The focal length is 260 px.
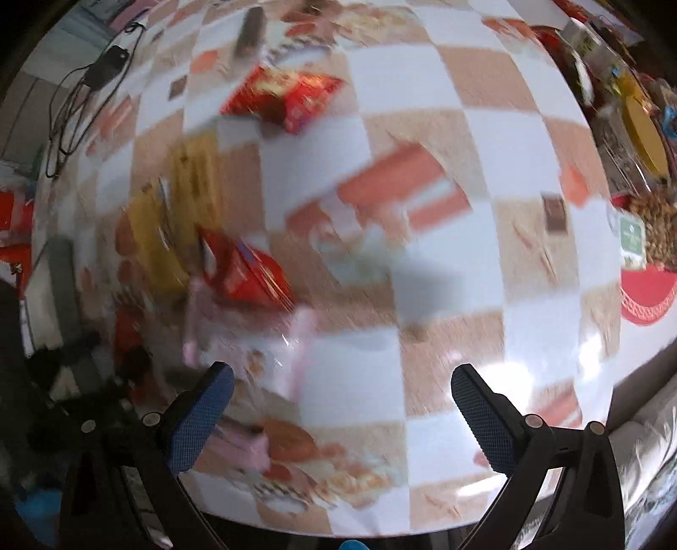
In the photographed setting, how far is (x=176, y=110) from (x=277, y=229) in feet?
0.503

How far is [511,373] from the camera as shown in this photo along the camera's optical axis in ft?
0.473

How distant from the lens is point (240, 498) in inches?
7.44

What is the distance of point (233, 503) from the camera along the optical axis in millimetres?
192

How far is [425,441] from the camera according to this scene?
0.157m

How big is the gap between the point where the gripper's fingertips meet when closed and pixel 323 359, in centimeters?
3.2

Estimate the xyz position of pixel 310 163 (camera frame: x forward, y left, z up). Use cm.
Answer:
(14.3, 1.8, 7.5)

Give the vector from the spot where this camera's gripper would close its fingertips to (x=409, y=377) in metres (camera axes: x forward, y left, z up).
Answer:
(0.023, -0.042, -0.018)

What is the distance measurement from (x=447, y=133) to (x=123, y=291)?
282 mm

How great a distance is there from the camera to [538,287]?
135mm

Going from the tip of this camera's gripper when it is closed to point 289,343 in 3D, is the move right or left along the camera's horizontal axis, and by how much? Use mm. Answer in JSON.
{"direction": "left", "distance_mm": 33}

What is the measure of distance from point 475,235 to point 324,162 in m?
0.099

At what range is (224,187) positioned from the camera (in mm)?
151

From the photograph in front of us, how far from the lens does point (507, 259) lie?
13.6cm

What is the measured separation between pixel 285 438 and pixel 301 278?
0.121 metres

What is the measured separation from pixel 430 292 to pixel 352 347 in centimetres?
5.7

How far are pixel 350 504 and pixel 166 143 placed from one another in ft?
1.123

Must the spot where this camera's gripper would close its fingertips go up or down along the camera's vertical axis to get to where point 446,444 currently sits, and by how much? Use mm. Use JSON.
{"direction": "down", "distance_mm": 77}

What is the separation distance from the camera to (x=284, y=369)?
0.162m

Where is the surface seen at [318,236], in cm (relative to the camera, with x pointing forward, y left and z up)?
(14.8, 1.2, 3.0)

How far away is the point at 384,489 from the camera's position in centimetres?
16.6

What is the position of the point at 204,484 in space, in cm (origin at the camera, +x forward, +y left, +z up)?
(19.3, 14.5, -20.9)
